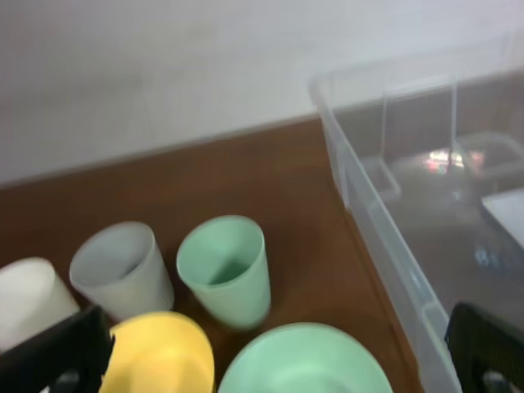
[request] In this gripper-camera shot, is the cup at (222, 258) positioned within 60 cm of the fingertips, measured point to point? Answer yes or no.
[reply] Yes.
[request] which way does the teal bowl at (305, 358) need to move to get to the cup at (222, 258)? left or right?
[reply] Left.
[request] In the photo, which way is toward the teal bowl at (305, 358) for the gripper, vertically speaking?
[reply] Down.
[request] i'm wondering: would 6.8 cm forward take the fingertips past the teal bowl at (305, 358)? Answer yes or no.
[reply] No.
